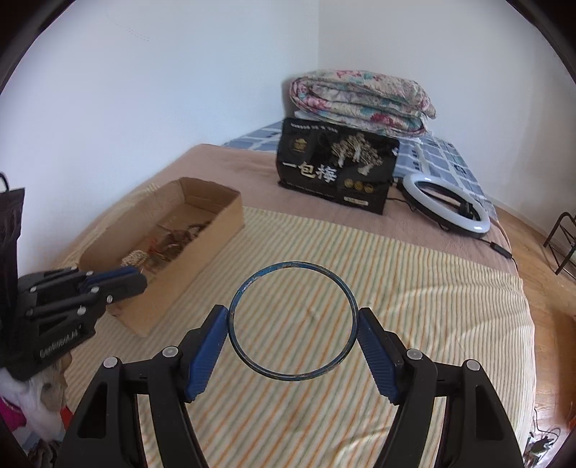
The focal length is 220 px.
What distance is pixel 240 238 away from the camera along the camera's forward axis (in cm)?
34.9

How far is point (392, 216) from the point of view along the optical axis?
401 mm

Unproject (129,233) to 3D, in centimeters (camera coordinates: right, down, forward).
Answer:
(-28.1, -2.9, 31.6)

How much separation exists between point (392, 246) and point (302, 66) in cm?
131.6

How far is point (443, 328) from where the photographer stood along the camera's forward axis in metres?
0.225

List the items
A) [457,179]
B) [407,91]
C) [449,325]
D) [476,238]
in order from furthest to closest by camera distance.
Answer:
1. [407,91]
2. [457,179]
3. [476,238]
4. [449,325]

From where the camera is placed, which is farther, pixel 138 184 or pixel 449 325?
pixel 138 184

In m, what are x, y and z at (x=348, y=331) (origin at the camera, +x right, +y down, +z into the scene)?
(0.068, 0.093, 0.236)

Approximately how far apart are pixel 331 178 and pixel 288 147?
109mm

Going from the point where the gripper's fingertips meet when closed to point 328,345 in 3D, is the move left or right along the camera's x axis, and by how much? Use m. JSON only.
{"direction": "right", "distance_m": 0.042}

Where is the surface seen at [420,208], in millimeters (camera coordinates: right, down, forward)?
(271, -86, 396)

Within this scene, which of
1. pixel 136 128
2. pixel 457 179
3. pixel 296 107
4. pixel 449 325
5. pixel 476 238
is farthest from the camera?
pixel 296 107

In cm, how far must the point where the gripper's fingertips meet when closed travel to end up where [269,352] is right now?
12.0

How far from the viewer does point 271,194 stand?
1.467ft

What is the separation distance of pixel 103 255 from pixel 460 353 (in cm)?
54.7

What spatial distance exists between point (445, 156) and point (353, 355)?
3.578 ft

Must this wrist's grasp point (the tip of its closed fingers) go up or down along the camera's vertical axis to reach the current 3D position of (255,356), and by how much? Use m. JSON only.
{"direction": "down", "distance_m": 0.078}

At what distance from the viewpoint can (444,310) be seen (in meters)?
0.245

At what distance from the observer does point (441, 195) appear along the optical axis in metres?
0.470

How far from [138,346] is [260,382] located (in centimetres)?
16.2

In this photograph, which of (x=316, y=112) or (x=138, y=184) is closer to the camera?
(x=138, y=184)

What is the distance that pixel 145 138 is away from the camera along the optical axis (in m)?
0.474

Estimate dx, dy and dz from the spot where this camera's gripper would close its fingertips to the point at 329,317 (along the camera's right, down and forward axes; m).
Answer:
(0.046, 0.043, 0.121)

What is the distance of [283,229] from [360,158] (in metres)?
0.195

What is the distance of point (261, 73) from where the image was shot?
76.9cm

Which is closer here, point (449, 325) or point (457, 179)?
point (449, 325)

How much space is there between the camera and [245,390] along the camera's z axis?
0.190m
